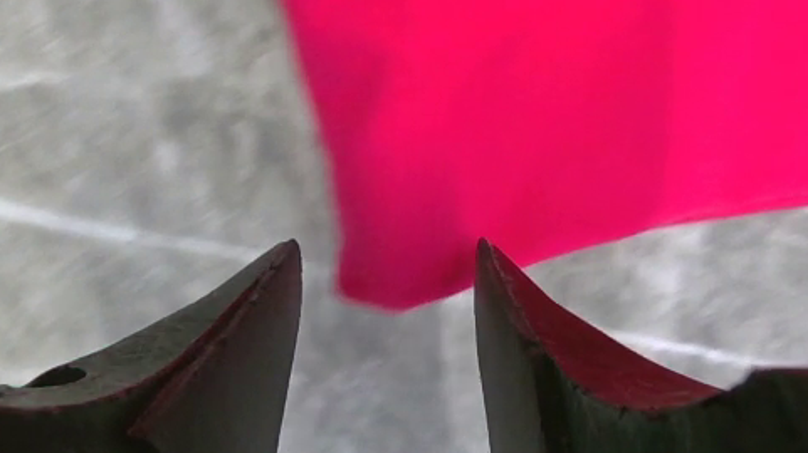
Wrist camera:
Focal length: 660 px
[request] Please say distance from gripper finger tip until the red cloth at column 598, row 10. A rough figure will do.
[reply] 9 centimetres
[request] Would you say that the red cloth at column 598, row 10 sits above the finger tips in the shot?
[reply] yes
